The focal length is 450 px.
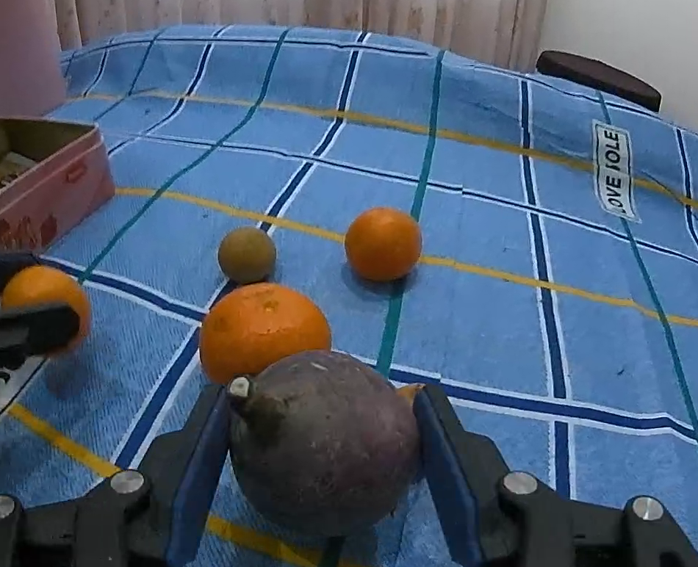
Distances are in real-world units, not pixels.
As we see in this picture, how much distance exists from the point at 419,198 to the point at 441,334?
113 mm

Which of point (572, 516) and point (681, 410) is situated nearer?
point (572, 516)

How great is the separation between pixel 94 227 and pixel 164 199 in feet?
0.15

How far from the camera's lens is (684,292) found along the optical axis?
0.23m

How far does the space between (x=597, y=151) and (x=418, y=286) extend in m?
0.23

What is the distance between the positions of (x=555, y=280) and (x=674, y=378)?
0.278 feet

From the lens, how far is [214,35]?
404 millimetres

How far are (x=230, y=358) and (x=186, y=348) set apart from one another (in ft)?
0.14

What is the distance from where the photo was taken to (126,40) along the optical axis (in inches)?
16.86

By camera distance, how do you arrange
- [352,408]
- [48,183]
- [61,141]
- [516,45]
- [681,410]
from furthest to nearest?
[516,45] > [61,141] > [48,183] > [681,410] > [352,408]

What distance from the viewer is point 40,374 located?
156 mm

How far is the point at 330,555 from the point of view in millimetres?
120

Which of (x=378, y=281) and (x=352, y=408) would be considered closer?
(x=352, y=408)

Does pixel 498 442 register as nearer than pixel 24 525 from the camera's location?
No

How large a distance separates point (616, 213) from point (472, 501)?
299 millimetres

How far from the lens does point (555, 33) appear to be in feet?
6.57

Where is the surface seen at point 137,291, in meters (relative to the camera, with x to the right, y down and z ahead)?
(-0.101, 0.004, 0.198)

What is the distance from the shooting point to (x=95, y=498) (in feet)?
0.21

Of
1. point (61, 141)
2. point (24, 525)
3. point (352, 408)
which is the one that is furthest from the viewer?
point (61, 141)

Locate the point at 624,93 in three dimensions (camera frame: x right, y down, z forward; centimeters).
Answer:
(117.0, -78.2, 151.0)

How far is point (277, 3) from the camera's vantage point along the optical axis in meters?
1.12

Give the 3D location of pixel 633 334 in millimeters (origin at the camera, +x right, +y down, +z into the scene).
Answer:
(145, 26, 195)

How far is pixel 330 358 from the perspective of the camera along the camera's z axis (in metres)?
0.11
